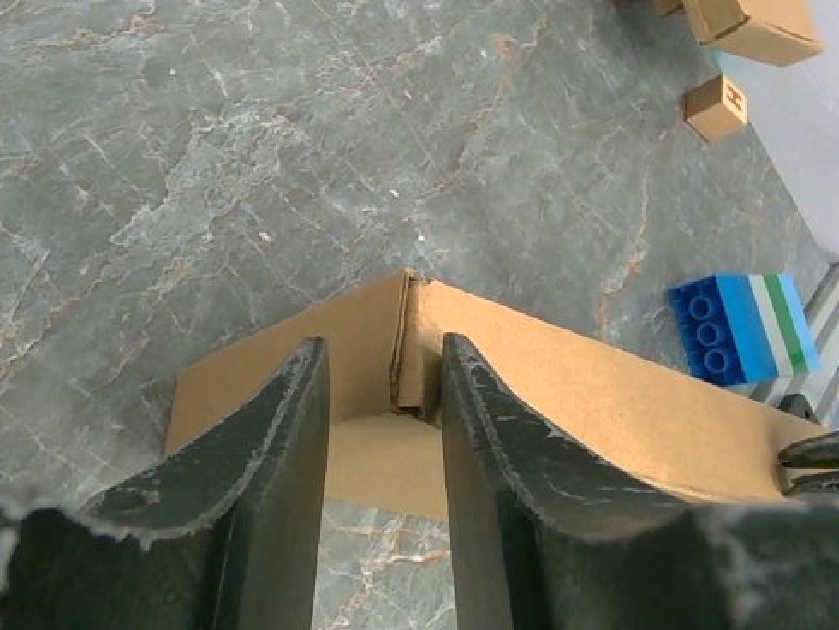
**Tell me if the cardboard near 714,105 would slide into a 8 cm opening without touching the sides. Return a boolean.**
true

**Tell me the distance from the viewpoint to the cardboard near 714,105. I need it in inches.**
about 20.4 in

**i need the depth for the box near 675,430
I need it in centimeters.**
about 18.5 cm

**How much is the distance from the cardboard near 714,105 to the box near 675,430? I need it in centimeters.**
about 39.7 cm

